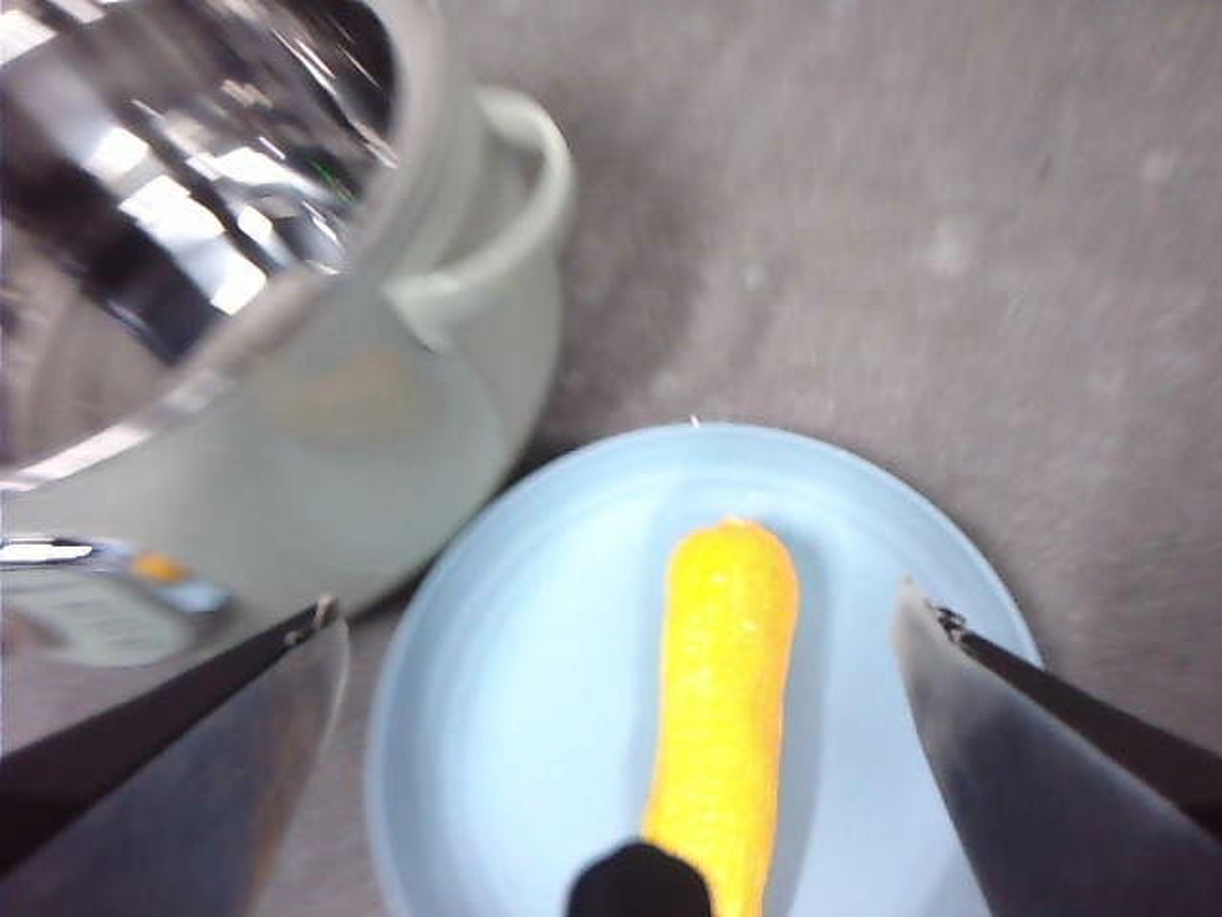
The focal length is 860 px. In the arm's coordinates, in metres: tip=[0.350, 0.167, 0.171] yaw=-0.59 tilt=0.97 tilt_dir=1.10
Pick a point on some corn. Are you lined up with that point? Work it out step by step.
Corn: pixel (724, 698)
Going straight down, the gripper lands at: (697, 796)
Offset right in the image ≈ 0.009 m
Offset up in the image ≈ 0.025 m
Image right, in the arm's axes = (cos(yaw), sin(yaw)) = (cos(-0.59), sin(-0.59)) = (0.831, -0.556)
Image up, in the arm's axes = (-sin(yaw), cos(yaw)) = (0.556, 0.831)
Move = offset right × image right + offset up × image up = 0.009 × (0.831, -0.556) + 0.025 × (0.556, 0.831) = (0.021, 0.016) m
Target = tip + move = (0.350, 0.167) + (0.021, 0.016) = (0.371, 0.183) m
Length of the move = √(0.021² + 0.016²) = 0.026 m
Lined up (within 0.02 m)? 0.026 ≥ 0.02, so no
